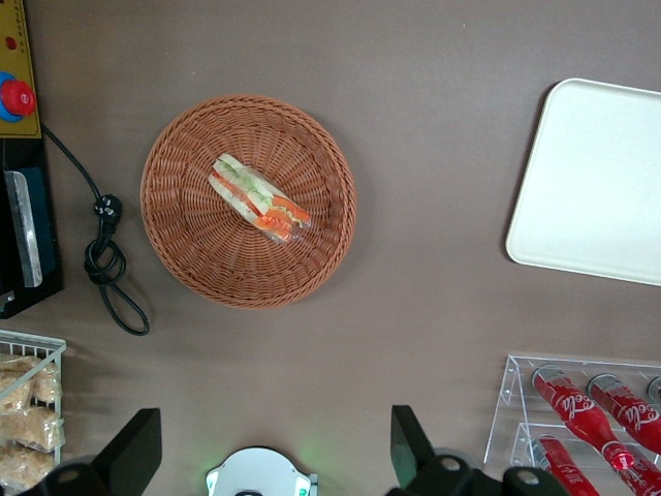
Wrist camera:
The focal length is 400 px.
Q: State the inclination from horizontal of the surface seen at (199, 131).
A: 54 degrees
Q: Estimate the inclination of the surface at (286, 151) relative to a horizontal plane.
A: 4 degrees
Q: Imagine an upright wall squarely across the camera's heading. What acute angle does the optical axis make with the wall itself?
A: 15 degrees
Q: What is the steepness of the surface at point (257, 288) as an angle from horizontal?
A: 50 degrees
